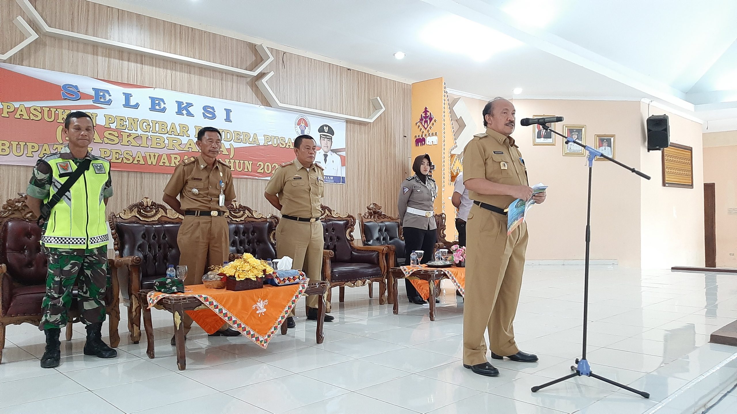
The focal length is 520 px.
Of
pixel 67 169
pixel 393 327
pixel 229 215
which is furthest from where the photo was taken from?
pixel 229 215

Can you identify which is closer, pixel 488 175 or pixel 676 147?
pixel 488 175

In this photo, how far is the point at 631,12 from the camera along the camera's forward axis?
7.28 meters

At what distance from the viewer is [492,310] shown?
3074mm

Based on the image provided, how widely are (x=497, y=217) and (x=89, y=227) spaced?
2605 millimetres

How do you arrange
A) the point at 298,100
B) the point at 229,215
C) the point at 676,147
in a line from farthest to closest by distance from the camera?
the point at 676,147 → the point at 298,100 → the point at 229,215

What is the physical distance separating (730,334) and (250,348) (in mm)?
3371

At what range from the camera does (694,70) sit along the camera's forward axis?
387 inches

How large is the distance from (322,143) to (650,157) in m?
6.88

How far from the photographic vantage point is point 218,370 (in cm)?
315

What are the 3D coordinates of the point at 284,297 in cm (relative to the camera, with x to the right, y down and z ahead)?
(-58, 63, 358)

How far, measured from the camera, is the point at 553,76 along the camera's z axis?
8.29m

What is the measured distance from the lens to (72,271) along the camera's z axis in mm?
3367

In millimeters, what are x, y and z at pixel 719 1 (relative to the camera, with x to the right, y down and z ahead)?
(5173, -3045, 7660)

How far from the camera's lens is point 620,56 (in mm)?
8484

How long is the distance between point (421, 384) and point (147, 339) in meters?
1.88

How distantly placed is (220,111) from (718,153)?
12.1 meters

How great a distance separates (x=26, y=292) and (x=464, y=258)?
355cm

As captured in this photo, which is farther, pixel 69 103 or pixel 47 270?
pixel 69 103

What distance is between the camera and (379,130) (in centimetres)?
767

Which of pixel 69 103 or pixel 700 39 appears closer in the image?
pixel 69 103

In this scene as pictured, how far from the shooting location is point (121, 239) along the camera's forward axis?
14.4 feet

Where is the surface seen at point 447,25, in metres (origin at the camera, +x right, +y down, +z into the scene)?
(0.92, -2.12, 6.06)
